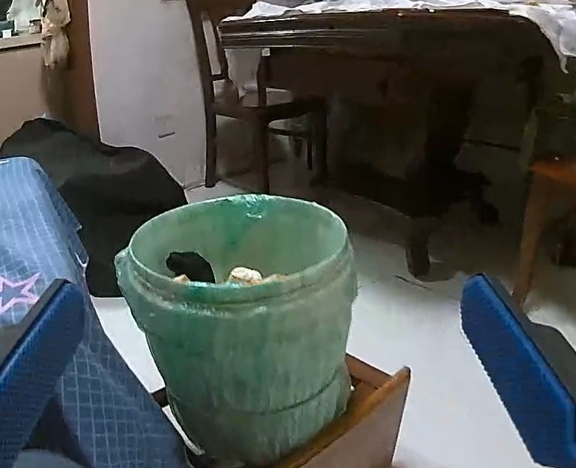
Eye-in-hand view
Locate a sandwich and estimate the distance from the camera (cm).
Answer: No sandwich visible
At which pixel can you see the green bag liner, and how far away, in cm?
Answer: <249, 336>, 41 cm
